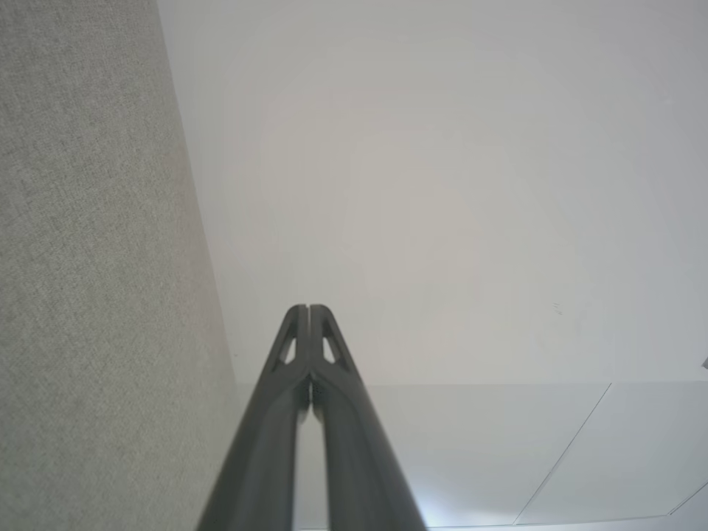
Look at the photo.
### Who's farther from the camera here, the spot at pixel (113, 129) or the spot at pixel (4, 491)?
The spot at pixel (113, 129).

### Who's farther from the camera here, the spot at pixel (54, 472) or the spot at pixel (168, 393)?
The spot at pixel (168, 393).

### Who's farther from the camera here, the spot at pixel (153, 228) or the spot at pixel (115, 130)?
The spot at pixel (153, 228).

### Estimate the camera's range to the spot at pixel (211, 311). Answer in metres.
0.403 metres.

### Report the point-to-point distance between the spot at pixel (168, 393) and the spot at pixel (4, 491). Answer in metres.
0.149 metres.

